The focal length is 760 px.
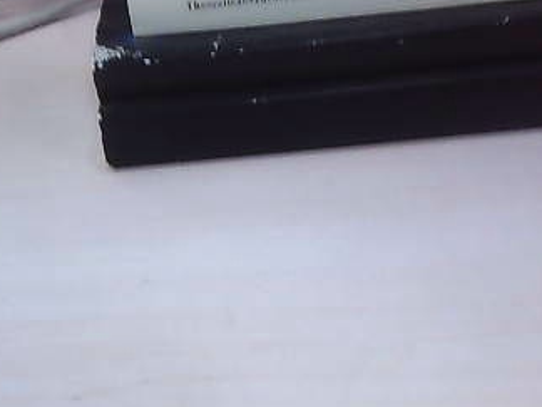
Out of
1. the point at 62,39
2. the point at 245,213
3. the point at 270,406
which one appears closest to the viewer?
the point at 270,406

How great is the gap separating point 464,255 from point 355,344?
0.212 feet

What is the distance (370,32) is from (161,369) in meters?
0.18

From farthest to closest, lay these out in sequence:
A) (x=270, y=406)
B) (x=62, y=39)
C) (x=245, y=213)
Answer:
(x=62, y=39)
(x=245, y=213)
(x=270, y=406)

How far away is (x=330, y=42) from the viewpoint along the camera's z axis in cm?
35.0

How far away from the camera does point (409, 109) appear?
0.36 m

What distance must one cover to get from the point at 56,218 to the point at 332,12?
0.516ft

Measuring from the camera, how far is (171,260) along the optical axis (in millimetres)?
308

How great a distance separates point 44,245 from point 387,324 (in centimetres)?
14.9

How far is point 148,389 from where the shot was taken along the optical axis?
0.828ft

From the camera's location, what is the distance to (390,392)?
248 mm

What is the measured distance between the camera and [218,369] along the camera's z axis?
0.26m

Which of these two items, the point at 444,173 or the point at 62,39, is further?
the point at 62,39

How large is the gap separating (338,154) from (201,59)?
0.08 metres

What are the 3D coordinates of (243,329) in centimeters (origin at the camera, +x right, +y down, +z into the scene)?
(-1.0, 4.6, 27.4)

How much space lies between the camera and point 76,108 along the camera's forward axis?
0.42 metres

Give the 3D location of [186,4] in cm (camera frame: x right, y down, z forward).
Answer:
(-3.9, -9.1, 35.8)

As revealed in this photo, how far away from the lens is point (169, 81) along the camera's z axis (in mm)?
352

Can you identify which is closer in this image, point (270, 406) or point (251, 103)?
point (270, 406)

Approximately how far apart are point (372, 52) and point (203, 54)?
0.07 meters

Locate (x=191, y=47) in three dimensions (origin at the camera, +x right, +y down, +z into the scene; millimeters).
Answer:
(-36, -70, 352)

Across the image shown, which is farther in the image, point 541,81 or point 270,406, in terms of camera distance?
point 541,81

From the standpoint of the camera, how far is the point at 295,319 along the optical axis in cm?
27.8
